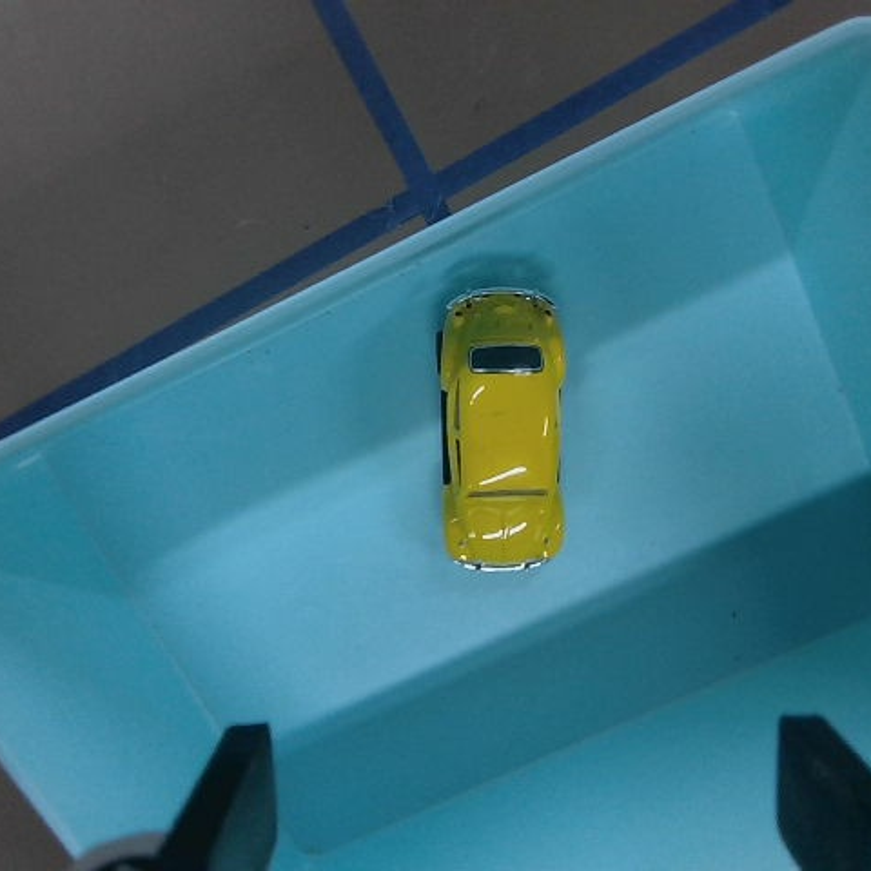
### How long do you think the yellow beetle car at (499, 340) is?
0.109 meters.

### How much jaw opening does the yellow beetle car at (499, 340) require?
0.043 meters.

